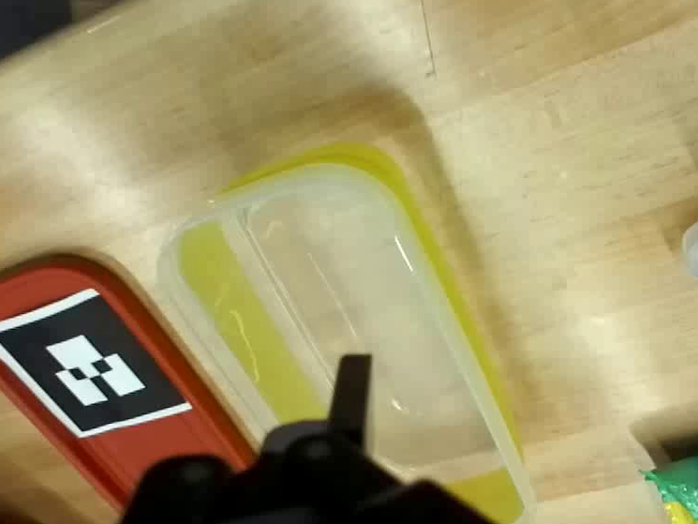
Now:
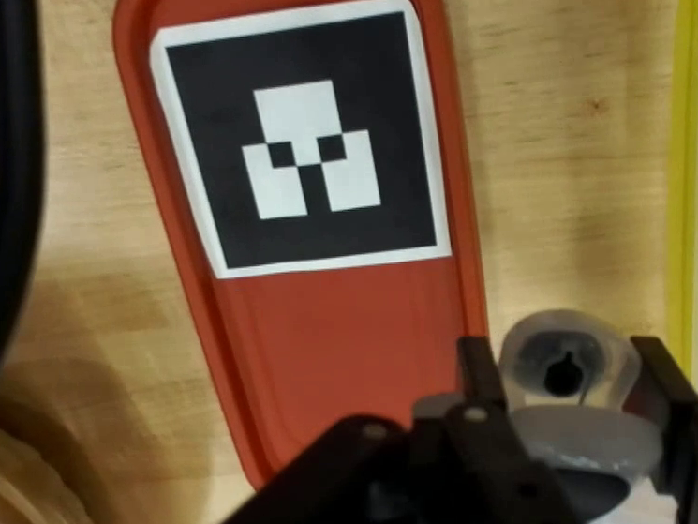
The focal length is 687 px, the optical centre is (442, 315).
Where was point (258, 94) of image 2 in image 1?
[48, 348]
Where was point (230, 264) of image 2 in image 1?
[82, 429]
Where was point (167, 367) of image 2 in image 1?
[78, 484]
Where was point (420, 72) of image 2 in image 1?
[128, 321]
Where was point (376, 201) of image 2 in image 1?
[141, 386]
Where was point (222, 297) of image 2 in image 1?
[86, 446]
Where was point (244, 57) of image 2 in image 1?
[32, 332]
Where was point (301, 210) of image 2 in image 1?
[103, 398]
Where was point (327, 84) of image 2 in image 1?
[82, 337]
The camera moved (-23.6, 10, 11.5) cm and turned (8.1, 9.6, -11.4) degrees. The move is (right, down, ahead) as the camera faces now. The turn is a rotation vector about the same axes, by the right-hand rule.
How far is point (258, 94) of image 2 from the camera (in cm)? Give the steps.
Match in image 1: (48, 348)
Lens distortion: small
Without the rotation = (48, 348) rotated by (-8.1, -9.6, 11.4) degrees = (-136, 354)
Disparity in x = -136 - 258 = -394 px
Pixels from centre = -136 - 442 = -578 px
Depth = (focal length * move right - pixels from centre * move ahead) / disparity = (687 * (-23.6) - (-578) * 11.5) / (-394) = (-16213.2 - (-6647)) / (-394) = -9566.2 / (-394) = 24.3 cm
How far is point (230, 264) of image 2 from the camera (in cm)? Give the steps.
Match in image 1: (82, 429)
Lens distortion: small
Without the rotation = (82, 429) rotated by (-8.1, -9.6, 11.4) degrees = (-123, 453)
Disparity in x = -123 - 230 = -353 px
Pixels from centre = -123 - 442 = -565 px
Depth = (focal length * move right - pixels from centre * move ahead) / disparity = (687 * (-23.6) - (-565) * 11.5) / (-353) = (-16213.2 - (-6497.5)) / (-353) = -9715.7 / (-353) = 27.5 cm
